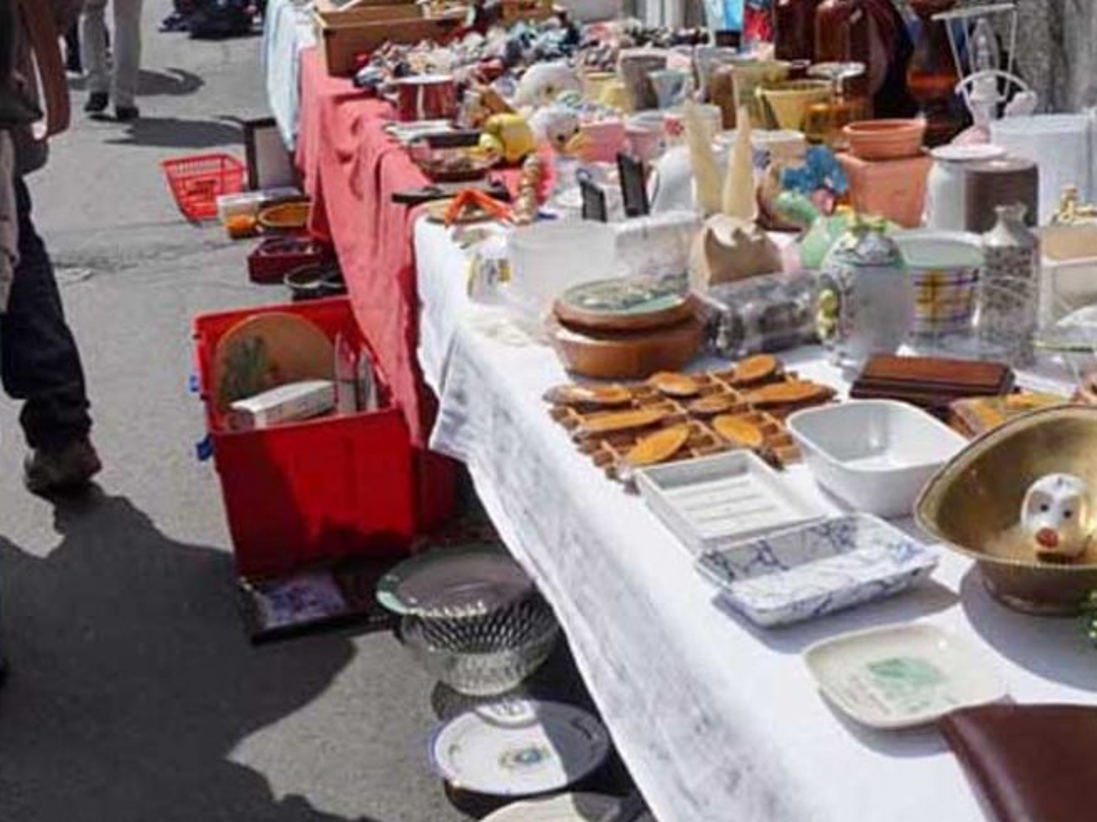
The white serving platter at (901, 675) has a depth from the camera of 1.86 m.
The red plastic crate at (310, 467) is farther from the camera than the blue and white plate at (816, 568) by 1.73 m.
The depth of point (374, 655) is 3.63 m.
